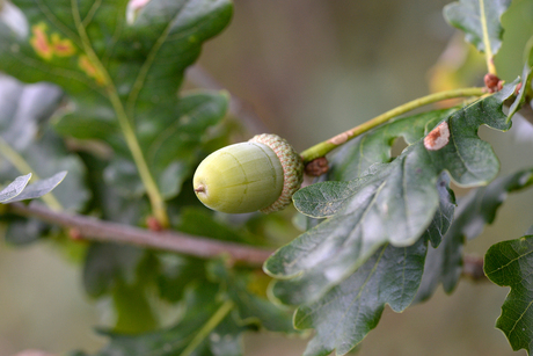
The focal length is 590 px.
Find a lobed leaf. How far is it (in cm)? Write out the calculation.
Position in the image: (392, 201)
Opposite edges: (278, 277), (512, 92)
Size in the image = sqrt((512 - 278)^2 + (277 - 92)^2) = 298 px
True size: about 7.2 cm
Depth = focal length * true size / size in the image = 590 * 7.2 / 298 = 14.3 cm
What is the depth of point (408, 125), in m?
0.175
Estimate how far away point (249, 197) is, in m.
0.165
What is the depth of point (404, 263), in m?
0.165
